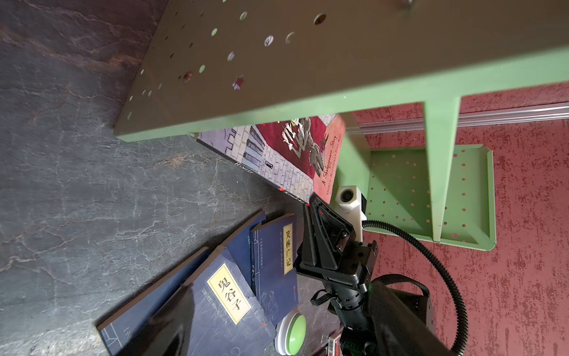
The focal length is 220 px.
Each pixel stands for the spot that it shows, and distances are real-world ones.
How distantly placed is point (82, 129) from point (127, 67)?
0.075 m

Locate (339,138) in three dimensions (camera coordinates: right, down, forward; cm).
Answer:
(8.9, -6.1, 35.7)

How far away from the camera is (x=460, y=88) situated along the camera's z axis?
0.217ft

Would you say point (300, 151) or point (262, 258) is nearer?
point (300, 151)

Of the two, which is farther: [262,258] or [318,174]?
[262,258]

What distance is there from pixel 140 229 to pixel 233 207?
0.137 meters

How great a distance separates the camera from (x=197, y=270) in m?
0.288

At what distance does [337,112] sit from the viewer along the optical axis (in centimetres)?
9.0

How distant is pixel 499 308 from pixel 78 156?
3.235ft

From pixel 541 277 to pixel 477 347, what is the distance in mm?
252

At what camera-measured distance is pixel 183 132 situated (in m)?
0.157

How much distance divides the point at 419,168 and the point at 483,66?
1.724 ft

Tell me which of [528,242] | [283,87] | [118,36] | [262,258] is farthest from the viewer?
[528,242]

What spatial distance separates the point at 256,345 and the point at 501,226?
2.550 feet

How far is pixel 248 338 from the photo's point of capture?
346 mm

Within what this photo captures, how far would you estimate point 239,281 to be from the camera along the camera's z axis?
12.90 inches

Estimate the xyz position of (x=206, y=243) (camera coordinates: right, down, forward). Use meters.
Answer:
(-0.112, 0.087, 0.320)

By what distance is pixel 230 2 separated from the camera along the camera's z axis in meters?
0.157

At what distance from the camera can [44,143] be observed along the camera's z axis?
0.596ft

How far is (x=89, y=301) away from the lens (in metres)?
0.212

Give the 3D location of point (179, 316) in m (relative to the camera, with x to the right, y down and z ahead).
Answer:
(-0.039, 0.048, 0.083)

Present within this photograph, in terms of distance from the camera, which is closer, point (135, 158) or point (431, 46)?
point (431, 46)

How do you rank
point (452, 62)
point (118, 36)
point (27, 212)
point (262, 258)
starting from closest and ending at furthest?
point (452, 62), point (27, 212), point (118, 36), point (262, 258)
